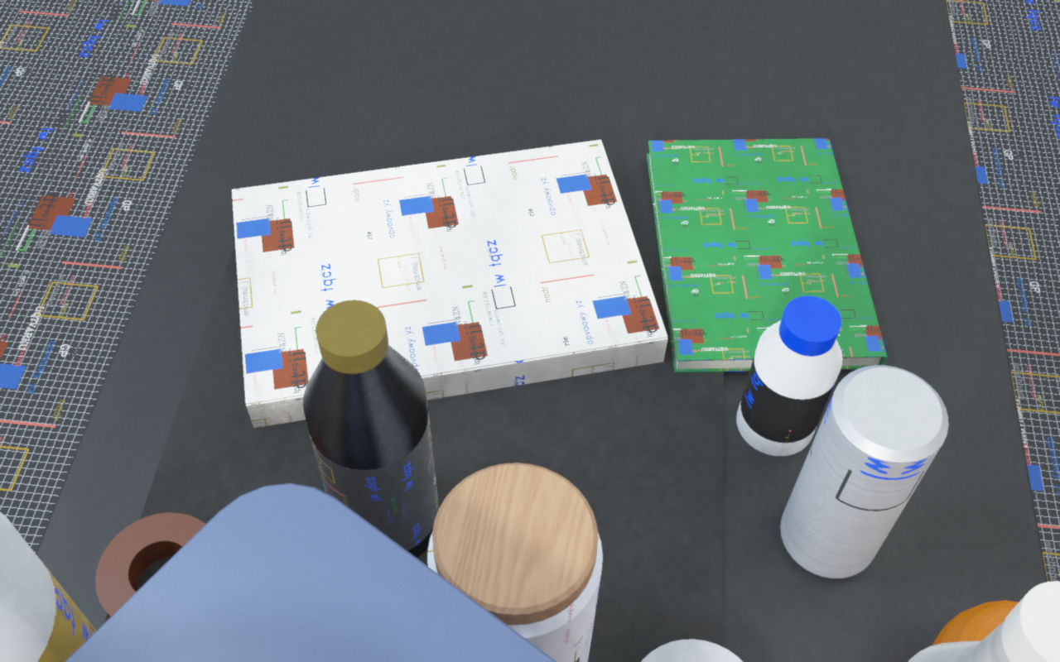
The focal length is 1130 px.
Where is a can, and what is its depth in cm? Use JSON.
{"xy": [862, 469], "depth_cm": 52.0}
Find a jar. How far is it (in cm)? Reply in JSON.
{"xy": [523, 554], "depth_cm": 46.2}
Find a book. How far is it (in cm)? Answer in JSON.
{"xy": [754, 247], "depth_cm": 73.1}
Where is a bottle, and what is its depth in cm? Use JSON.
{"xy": [791, 377], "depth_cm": 59.9}
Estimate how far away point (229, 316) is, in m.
0.709
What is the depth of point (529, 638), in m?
0.462
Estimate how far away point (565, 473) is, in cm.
64.6
